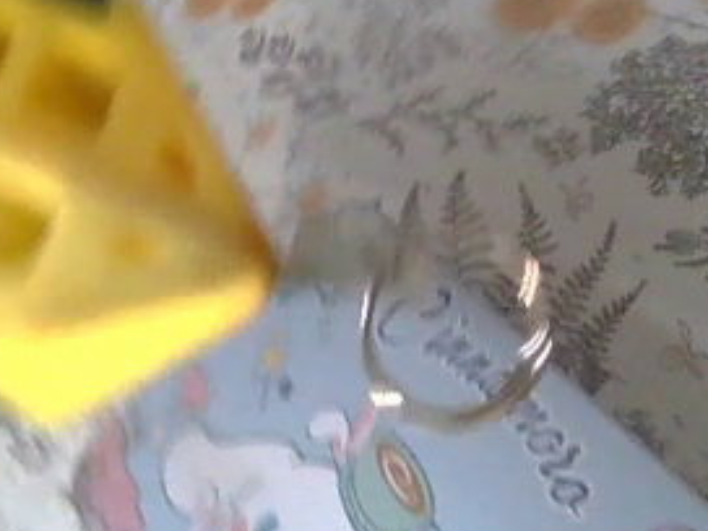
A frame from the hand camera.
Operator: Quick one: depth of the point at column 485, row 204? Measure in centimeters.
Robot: From the lens, the point at column 485, row 204 is about 39.1 centimeters away.
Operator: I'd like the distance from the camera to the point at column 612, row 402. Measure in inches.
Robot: The distance from the camera to the point at column 612, row 402 is 12.7 inches.
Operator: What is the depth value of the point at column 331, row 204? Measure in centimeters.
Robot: Seen from the camera, the point at column 331, row 204 lies at a depth of 43.4 centimeters.
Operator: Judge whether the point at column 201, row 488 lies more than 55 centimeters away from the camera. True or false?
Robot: false
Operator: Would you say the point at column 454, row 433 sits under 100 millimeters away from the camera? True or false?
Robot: false
